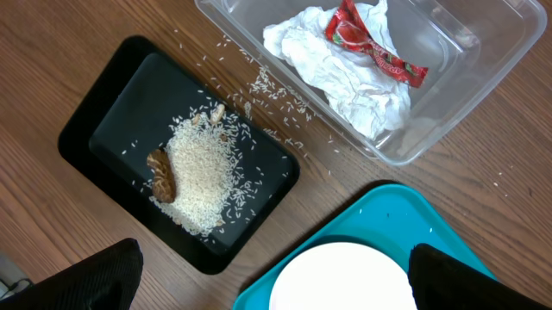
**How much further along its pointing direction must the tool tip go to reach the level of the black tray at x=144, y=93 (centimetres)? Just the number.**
30.0

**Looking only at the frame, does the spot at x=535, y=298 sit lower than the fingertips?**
yes

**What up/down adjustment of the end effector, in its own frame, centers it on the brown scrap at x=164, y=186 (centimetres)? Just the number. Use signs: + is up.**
-11.9

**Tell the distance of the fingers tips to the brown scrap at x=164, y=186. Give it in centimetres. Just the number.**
29.8

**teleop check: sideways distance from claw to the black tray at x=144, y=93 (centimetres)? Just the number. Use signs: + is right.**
-17.8

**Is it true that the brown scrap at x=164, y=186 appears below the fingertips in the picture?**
no

